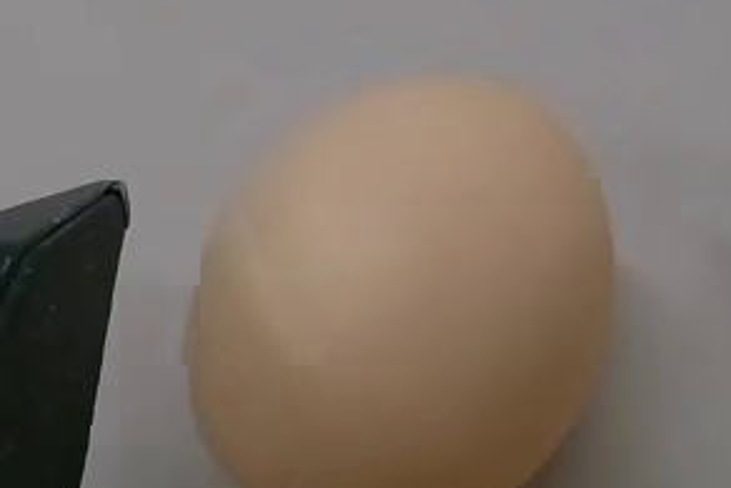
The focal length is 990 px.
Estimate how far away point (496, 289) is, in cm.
8.8
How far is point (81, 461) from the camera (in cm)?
8.7
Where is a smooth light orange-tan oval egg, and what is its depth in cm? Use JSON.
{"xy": [401, 329], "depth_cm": 8.6}
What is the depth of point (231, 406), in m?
0.092
